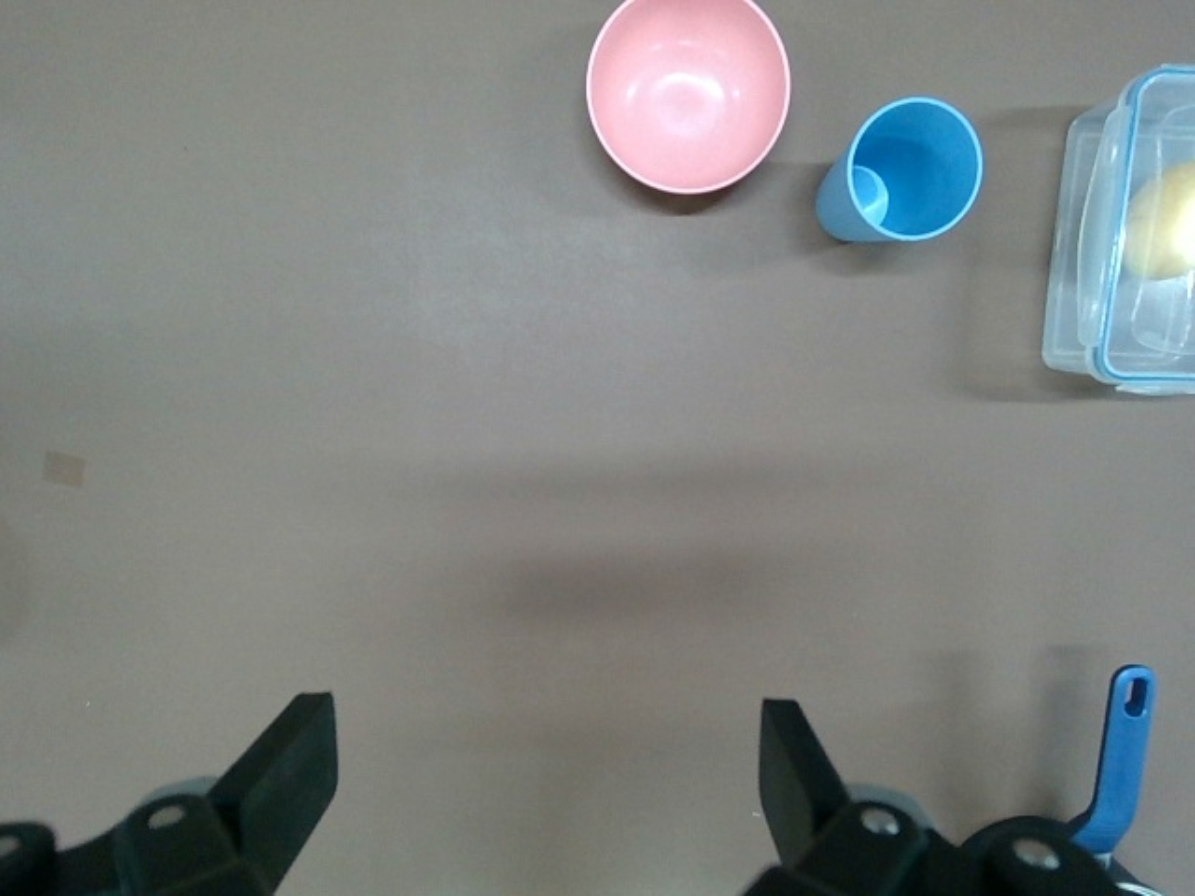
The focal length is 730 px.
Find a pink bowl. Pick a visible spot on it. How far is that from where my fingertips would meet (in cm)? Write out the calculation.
Where the fingertips would meet: pixel (554, 713), depth ≈ 16.4 cm
Pink bowl: pixel (686, 79), depth ≈ 51.1 cm
Forward = object depth - fingertip depth = 51.1 - 16.4 = 34.7 cm
Right of the fingertips ≈ 7.0 cm
Down from the fingertips ≈ -32.4 cm
Total distance = √(forward² + right² + down²) = √(34.7² + 7.0² + (-32.4)²) = 48.0 cm
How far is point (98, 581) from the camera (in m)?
0.568
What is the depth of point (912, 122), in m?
0.452
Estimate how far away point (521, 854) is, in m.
0.609
